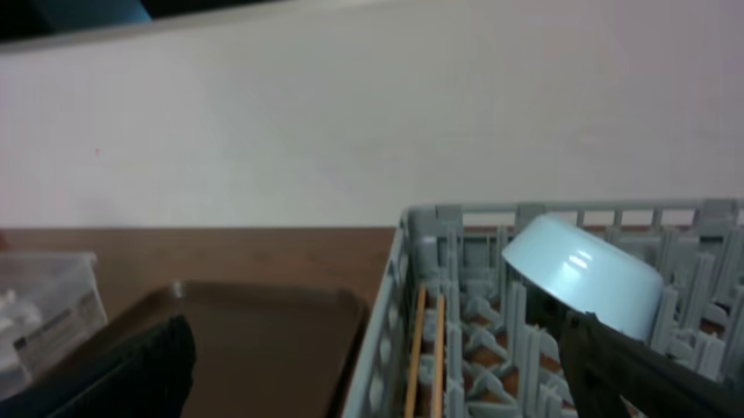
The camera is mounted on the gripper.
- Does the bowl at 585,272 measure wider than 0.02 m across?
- Yep
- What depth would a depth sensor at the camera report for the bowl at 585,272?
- 0.257 m
